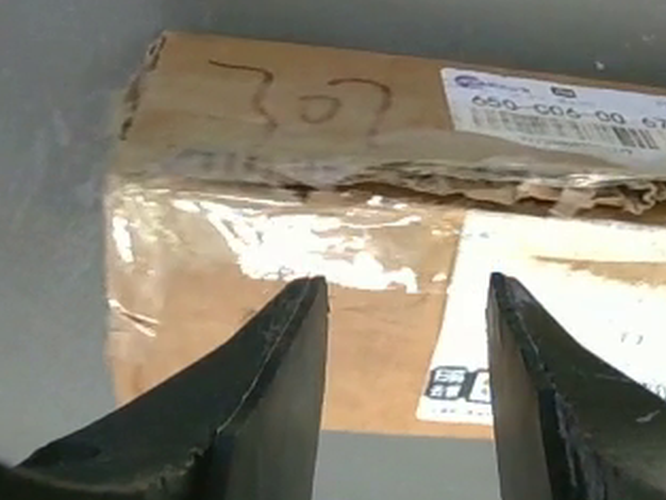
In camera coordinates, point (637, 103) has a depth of 217 millimetres.
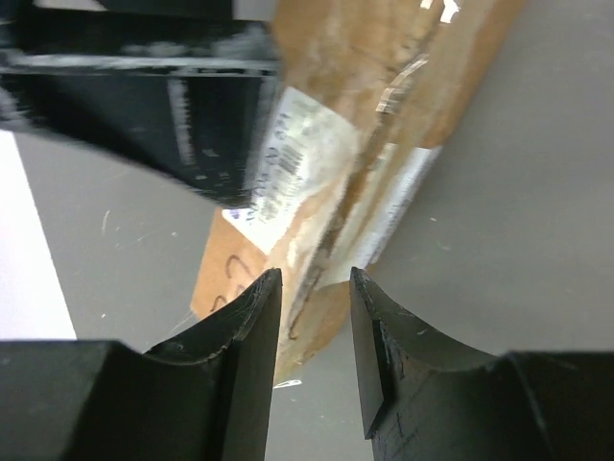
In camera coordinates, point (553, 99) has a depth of 164 millimetres.
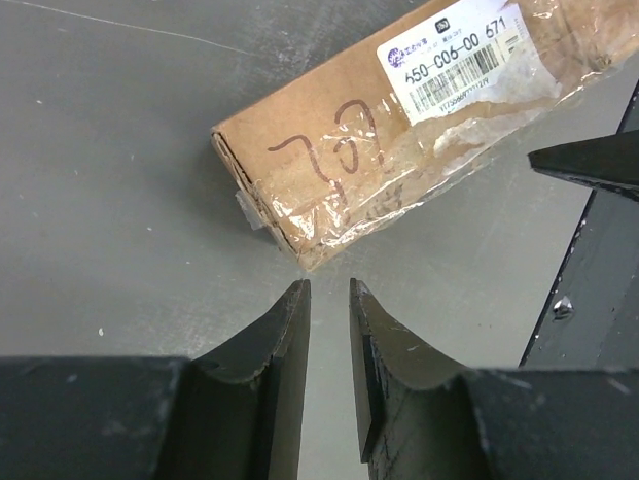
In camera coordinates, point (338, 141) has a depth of 168 millimetres.
